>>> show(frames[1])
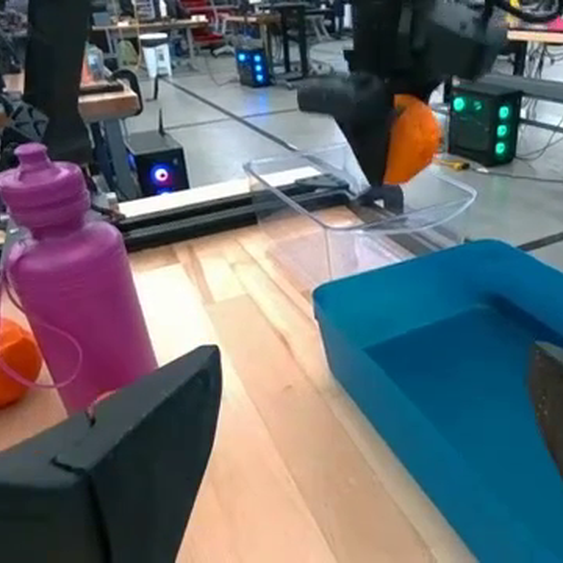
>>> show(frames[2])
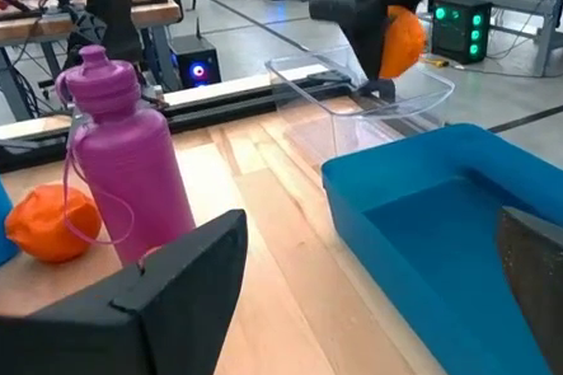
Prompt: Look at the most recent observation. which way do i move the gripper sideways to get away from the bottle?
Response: right

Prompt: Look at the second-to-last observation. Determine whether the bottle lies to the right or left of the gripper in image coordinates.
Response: left

